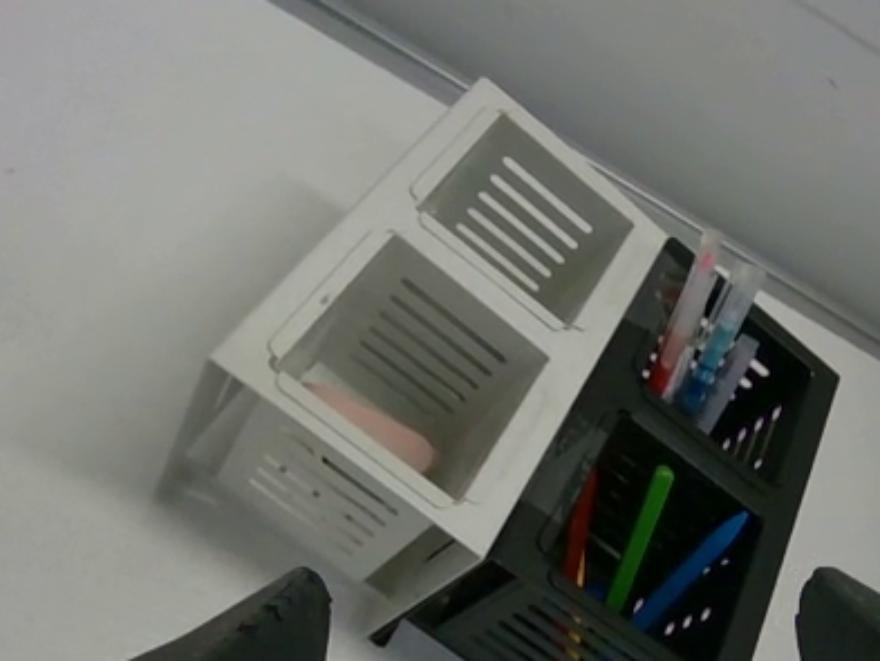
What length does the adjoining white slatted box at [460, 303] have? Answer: about 201mm
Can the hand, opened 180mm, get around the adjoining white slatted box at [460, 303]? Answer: yes
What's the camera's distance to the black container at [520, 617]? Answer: about 338mm
